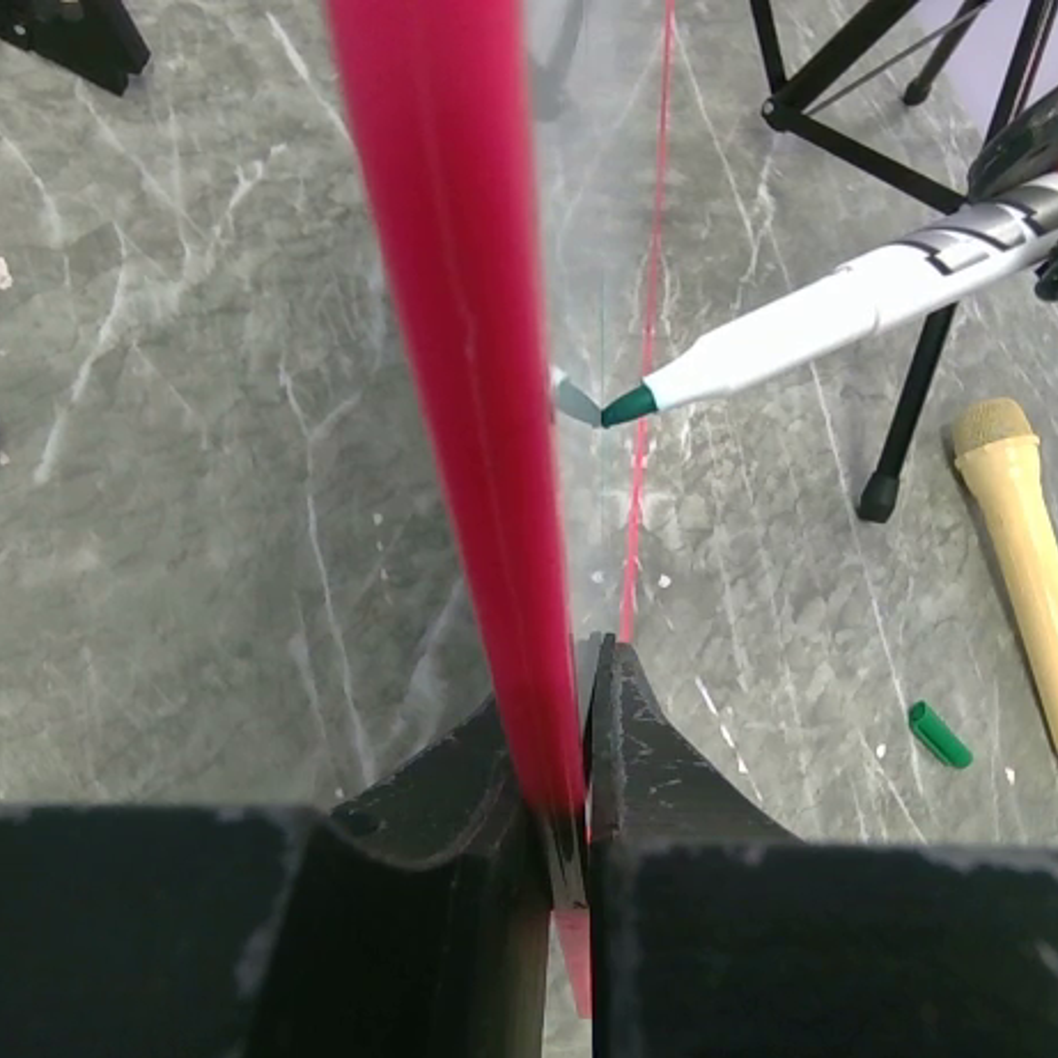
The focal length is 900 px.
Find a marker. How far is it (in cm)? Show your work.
Location: (983, 242)
Edge pixels: (965, 207), (998, 278)
Apparent span = sqrt((998 - 965)**2 + (278 - 207)**2) = 78 px
True span ~ 1.0 cm
Depth = focal length * true span / apparent span = 900 * 1.0 / 78 = 11.5 cm
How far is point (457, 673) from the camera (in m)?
0.32
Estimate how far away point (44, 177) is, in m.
0.29
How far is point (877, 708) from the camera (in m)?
0.44
